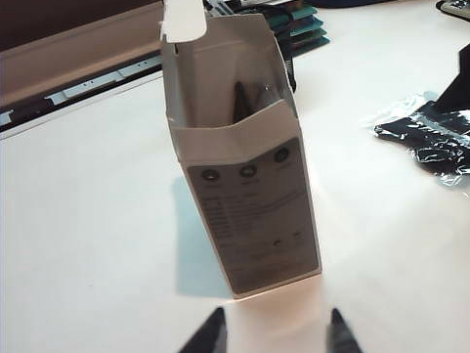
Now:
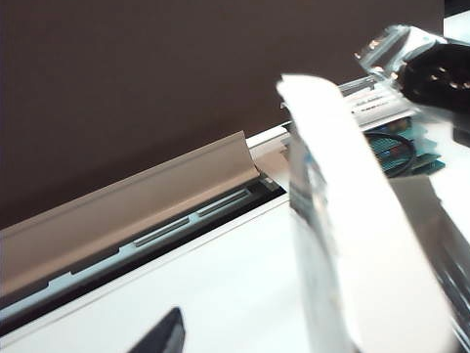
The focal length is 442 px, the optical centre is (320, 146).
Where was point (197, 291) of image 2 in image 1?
[122, 121]
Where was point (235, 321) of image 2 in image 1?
[151, 139]
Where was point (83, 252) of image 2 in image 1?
[22, 94]
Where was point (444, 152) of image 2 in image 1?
[329, 30]
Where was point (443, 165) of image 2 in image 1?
[328, 41]
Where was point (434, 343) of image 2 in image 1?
[198, 34]
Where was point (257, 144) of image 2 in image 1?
hidden
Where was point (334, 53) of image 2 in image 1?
out of view
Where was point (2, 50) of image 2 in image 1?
out of view
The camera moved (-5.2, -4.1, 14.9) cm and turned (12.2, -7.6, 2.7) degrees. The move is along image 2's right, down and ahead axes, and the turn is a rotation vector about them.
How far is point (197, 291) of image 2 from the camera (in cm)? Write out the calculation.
Same point in image 1: (122, 121)
Lens distortion: small
With the camera's turn undone = (122, 121) rotated by (-12.2, 7.6, -2.7) degrees = (188, 222)
Shift in y = 222 - 291 = -69 px
Pixels from centre = 222 - 146 = 76 px
Depth = (focal length * move down - pixels from centre * move ahead) / shift = (442 * (-4.1) - 76 * 14.9) / (-69) = (-1812.2 - 1132.4) / (-69) = -2944.6 / (-69) = 42.7 cm
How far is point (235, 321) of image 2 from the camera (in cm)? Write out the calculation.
Same point in image 1: (151, 139)
Lens distortion: small
With the camera's turn undone = (151, 139) rotated by (-12.2, 7.6, -2.7) degrees = (215, 239)
Shift in y = 239 - 321 = -82 px
Pixels from centre = 239 - 146 = 93 px
Depth = (focal length * move down - pixels from centre * move ahead) / shift = (442 * (-4.1) - 93 * 14.9) / (-82) = (-1812.2 - 1385.7) / (-82) = -3197.9 / (-82) = 39.0 cm
